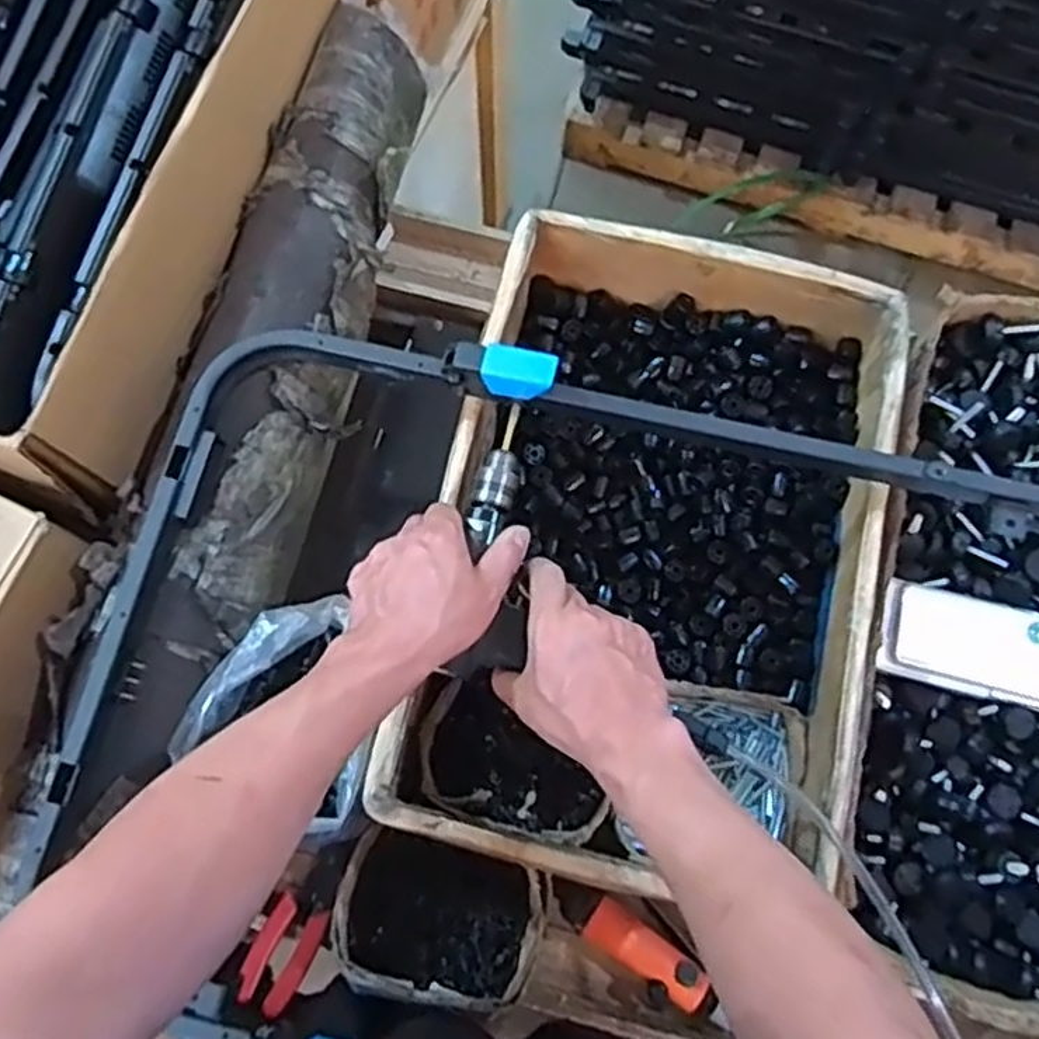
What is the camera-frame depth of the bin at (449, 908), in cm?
75.7
